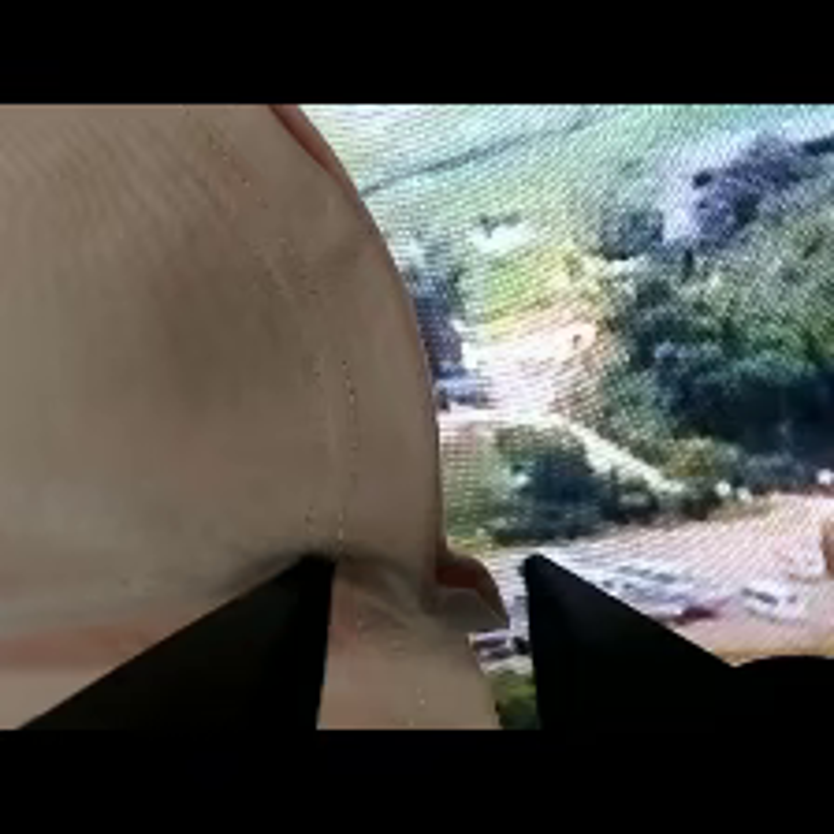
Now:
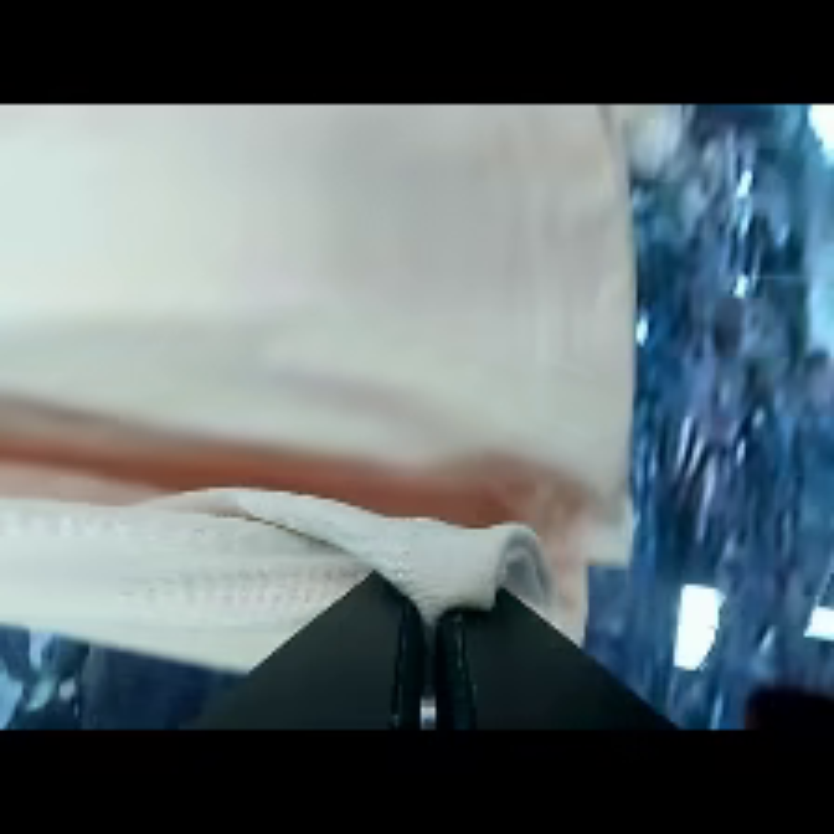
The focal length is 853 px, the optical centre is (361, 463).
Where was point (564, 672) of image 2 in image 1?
on the gripper
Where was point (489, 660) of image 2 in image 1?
on the gripper
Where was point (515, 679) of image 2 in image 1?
on the gripper
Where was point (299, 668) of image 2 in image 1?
on the gripper
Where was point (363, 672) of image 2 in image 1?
on the gripper
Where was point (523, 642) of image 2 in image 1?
on the gripper
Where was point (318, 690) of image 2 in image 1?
on the gripper
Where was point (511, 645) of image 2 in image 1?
on the gripper
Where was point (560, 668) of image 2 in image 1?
on the gripper
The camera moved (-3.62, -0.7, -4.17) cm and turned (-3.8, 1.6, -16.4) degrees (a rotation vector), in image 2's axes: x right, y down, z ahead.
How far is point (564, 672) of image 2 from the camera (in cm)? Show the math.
Match in image 1: it moves with the camera, so can't triangulate
Depth by eye ≈ 11.1 cm
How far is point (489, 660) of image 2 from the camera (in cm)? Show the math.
Match in image 1: it moves with the camera, so can't triangulate
Depth by eye ≈ 11.5 cm
